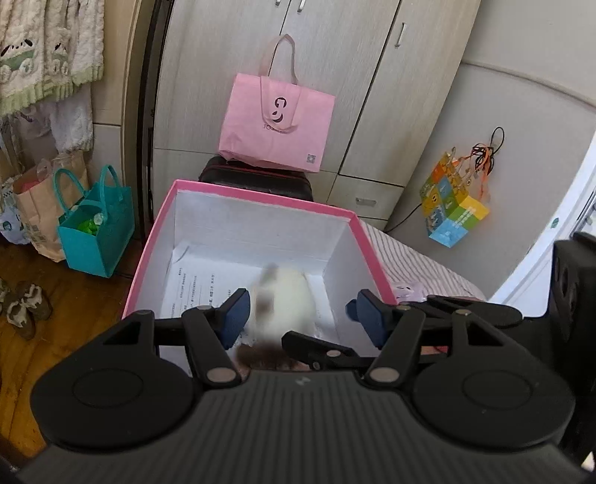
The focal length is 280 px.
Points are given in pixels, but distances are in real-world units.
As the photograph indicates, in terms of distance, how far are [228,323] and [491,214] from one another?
0.88m

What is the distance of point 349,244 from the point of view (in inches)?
12.29

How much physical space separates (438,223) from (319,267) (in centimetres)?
60.0

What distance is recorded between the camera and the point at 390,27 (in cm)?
72.5

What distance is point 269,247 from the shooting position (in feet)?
1.09

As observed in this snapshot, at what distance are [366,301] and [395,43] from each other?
978 millimetres

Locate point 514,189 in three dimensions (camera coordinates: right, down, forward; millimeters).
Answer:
(636, -120, 640)

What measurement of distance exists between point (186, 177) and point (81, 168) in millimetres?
446

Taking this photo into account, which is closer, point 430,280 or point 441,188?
point 430,280

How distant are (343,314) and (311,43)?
0.81 meters

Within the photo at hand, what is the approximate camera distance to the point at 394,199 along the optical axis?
122.5 centimetres

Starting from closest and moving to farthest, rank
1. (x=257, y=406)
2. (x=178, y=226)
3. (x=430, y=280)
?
1. (x=257, y=406)
2. (x=178, y=226)
3. (x=430, y=280)

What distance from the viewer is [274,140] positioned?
0.79m

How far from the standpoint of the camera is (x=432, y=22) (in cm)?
71.6

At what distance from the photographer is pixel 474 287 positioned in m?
0.48

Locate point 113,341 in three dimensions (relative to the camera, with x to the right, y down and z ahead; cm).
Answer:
(-6.1, 3.7, 7.1)

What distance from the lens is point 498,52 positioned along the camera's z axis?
0.67 m

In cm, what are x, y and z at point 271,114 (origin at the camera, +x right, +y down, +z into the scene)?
(-8.5, -34.1, 77.0)

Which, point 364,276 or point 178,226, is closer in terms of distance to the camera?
point 364,276

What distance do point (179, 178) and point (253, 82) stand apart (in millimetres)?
444

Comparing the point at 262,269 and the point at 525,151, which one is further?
the point at 525,151

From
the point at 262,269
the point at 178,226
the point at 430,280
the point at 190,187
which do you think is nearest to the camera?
the point at 190,187

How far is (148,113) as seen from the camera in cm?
81.0
